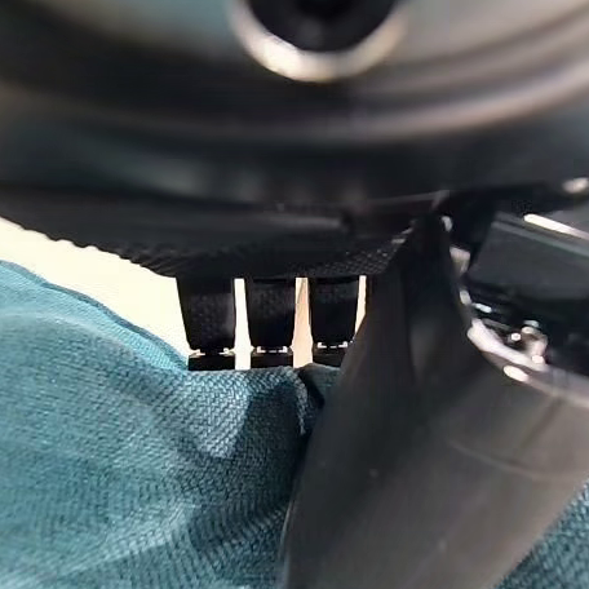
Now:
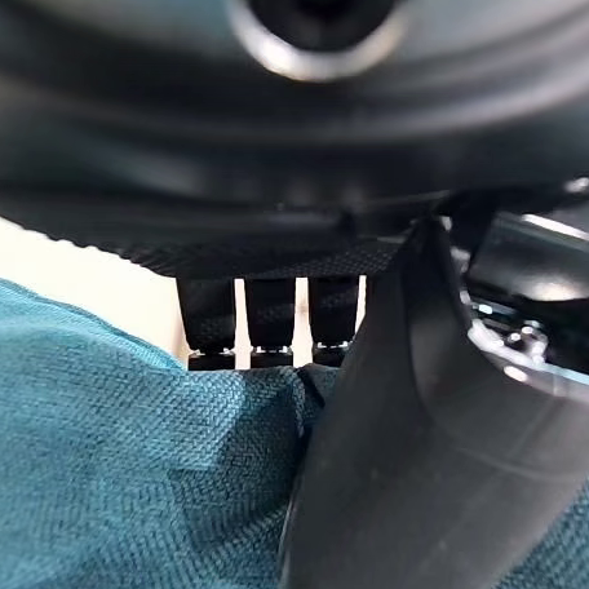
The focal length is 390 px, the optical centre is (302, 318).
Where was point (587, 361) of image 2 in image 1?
on the gripper
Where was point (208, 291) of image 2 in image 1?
on the gripper
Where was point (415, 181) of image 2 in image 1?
on the gripper
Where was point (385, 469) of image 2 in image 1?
on the gripper
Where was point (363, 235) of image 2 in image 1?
on the gripper
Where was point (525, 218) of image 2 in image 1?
on the gripper
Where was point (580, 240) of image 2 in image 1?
on the gripper
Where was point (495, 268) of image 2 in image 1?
on the gripper
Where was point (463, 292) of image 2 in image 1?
on the gripper
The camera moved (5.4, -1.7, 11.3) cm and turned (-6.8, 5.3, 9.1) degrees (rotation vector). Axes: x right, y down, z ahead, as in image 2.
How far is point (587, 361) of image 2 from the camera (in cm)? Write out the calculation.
Match in image 1: it moves with the camera, so can't triangulate
Estimated depth ≈ 6.8 cm
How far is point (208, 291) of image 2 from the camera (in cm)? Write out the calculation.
Match in image 1: it moves with the camera, so can't triangulate
Estimated depth ≈ 10.8 cm
